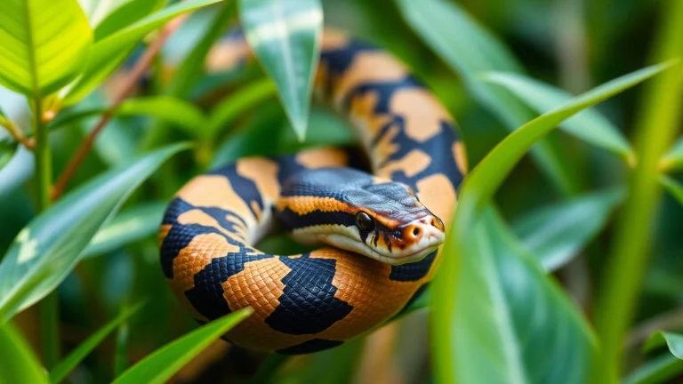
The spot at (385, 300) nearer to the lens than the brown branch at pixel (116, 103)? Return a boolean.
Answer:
true
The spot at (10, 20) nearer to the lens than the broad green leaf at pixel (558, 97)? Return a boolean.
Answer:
true
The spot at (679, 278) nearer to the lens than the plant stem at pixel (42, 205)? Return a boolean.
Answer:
false
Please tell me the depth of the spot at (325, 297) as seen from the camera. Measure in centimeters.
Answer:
It's about 26.8 centimeters away.
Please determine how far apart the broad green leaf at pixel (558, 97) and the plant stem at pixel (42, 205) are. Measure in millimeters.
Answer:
Around 162 millimeters, point to point.
